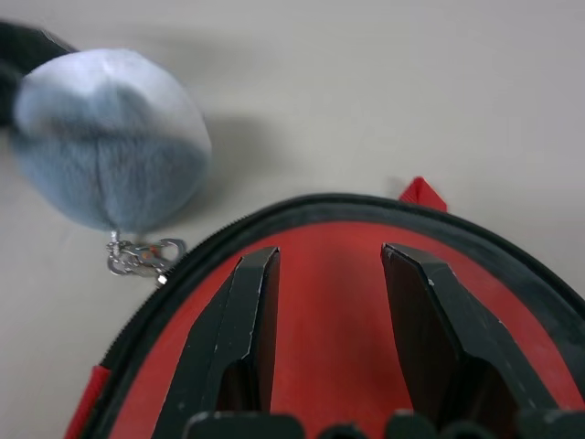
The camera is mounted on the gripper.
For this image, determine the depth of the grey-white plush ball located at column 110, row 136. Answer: About 5.0 in.
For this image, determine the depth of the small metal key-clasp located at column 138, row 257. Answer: About 6.4 in.
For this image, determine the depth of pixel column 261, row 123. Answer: About 8.0 in.
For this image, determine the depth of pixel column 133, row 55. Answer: About 5.4 in.
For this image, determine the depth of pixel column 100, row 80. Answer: About 5.0 in.
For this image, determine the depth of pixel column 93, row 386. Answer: About 4.8 in.
